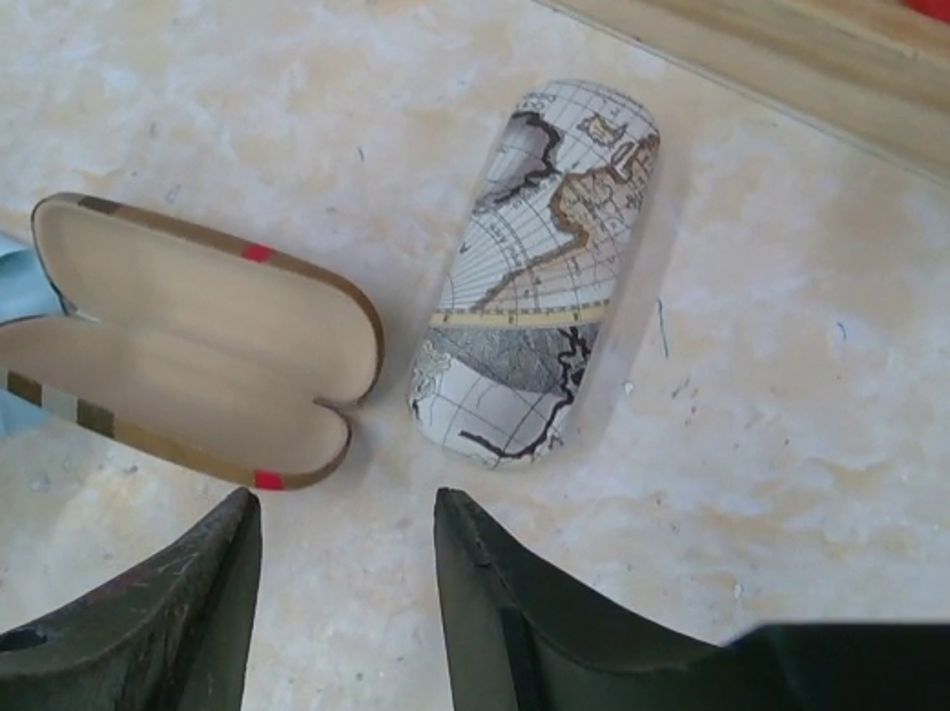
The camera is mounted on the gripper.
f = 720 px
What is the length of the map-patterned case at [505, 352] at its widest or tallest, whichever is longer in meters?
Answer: 0.155m.
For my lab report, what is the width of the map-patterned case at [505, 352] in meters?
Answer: 0.058m.
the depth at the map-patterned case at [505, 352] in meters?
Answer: 0.255m.
